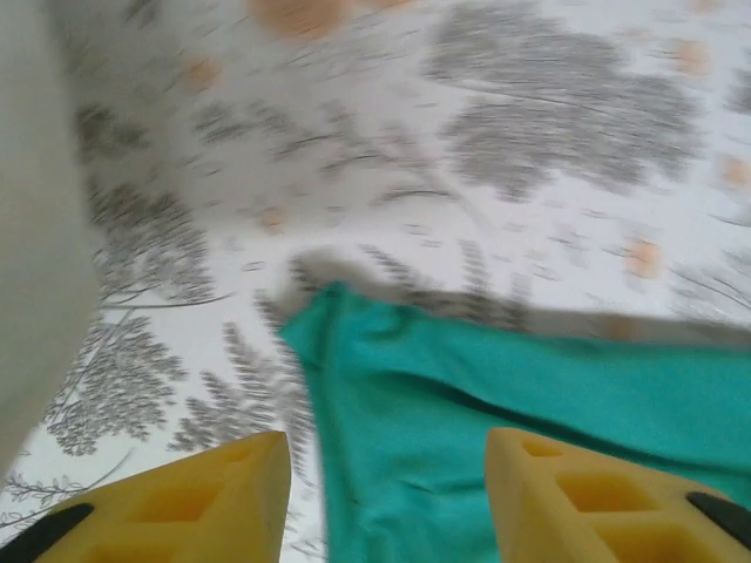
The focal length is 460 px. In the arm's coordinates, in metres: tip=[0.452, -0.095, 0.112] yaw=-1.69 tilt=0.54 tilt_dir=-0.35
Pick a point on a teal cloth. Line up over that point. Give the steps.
Teal cloth: pixel (411, 386)
Going straight down, the gripper lands at: (356, 384)
Error right in the image ≈ 0.022 m
Error up in the image ≈ -0.001 m
Image right, in the arm's axes = (cos(yaw), sin(yaw)) = (cos(-1.69), sin(-1.69)) = (-0.119, -0.993)
Image up, in the arm's axes = (-sin(yaw), cos(yaw)) = (0.993, -0.119)
Move = error right × image right + error up × image up = 0.022 × (-0.119, -0.993) + (-0.001) × (0.993, -0.119) = (-0.004, -0.022) m
Goal = tip + move = (0.452, -0.095) + (-0.004, -0.022) = (0.448, -0.117) m
Length of the move = √((-0.004)² + (-0.022)²) = 0.022 m
Lined up before the move (within 0.02 m)? 0.022 ≥ 0.02, so no
